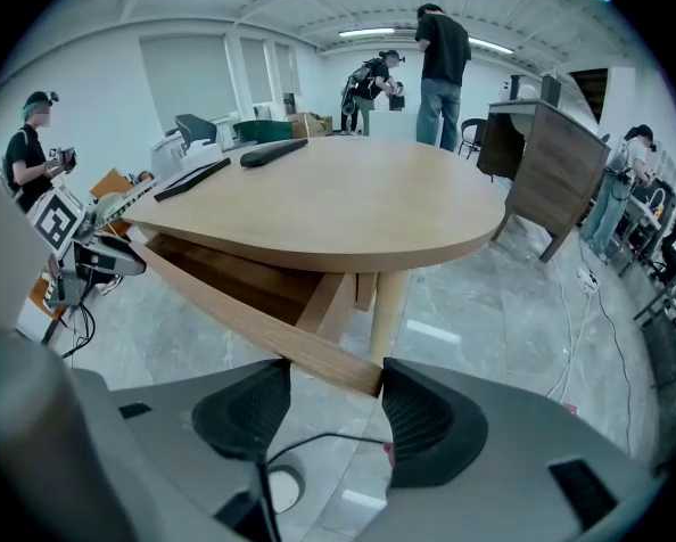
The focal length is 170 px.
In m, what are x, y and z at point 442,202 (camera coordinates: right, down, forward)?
(0.086, -0.057, 0.124)

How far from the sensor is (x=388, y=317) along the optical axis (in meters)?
0.231

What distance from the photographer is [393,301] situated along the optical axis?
0.206 meters

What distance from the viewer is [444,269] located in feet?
2.168

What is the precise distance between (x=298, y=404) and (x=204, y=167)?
0.643 meters

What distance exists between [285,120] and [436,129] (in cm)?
342.5

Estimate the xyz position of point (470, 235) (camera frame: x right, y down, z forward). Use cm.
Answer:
(8.5, -2.3, 9.4)

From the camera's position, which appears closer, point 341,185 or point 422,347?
point 341,185

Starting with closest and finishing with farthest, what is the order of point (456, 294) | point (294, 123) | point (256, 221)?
point (256, 221) < point (456, 294) < point (294, 123)

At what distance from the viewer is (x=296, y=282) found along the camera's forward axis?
0.540ft

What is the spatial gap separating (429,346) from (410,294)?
19.6 cm

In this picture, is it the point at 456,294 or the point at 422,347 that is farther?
the point at 456,294

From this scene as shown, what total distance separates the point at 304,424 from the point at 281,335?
43.7 centimetres

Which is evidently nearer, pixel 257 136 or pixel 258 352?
pixel 258 352

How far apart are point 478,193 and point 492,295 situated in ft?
2.140

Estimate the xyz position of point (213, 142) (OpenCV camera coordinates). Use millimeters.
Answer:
(-1033, -1085, 1038)

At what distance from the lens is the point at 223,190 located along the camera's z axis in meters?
0.180

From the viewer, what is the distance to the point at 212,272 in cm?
18.6

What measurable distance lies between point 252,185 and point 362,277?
165 millimetres

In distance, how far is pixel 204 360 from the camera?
0.442m

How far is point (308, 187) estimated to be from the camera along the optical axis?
5.96 inches

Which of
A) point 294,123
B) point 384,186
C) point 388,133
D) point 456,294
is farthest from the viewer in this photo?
point 294,123

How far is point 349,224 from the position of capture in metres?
0.105
